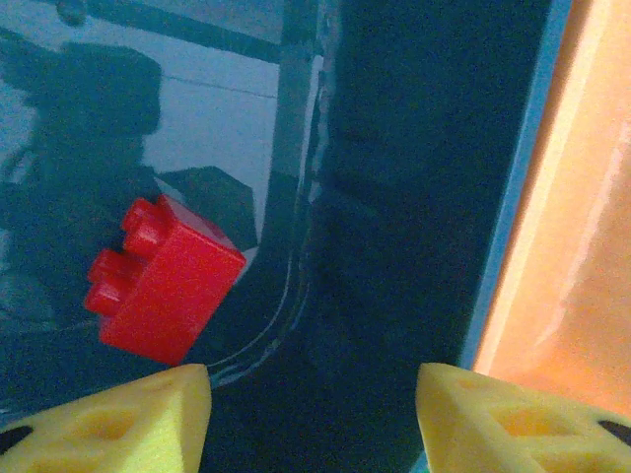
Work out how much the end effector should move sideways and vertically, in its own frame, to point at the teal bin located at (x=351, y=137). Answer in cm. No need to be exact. 1 centimetre right; 5 centimetres up
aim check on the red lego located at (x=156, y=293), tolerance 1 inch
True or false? false
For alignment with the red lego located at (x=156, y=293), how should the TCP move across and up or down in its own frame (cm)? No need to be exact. 4 centimetres left; 2 centimetres up
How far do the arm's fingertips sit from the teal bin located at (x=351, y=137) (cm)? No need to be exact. 7 centimetres
